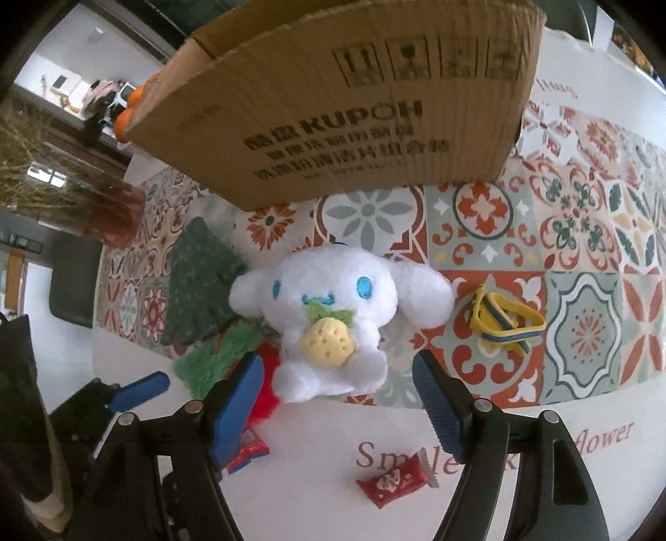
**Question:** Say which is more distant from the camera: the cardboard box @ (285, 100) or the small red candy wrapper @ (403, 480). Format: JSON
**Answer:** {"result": "small red candy wrapper"}

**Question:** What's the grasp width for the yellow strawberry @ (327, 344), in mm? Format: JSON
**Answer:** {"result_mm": 26}

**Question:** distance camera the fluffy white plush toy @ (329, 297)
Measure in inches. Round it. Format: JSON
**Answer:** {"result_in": 5}

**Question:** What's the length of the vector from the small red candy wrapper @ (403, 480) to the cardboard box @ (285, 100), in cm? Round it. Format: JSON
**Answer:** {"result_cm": 24}

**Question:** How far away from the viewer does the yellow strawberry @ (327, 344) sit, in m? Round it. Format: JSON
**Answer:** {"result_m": 0.13}

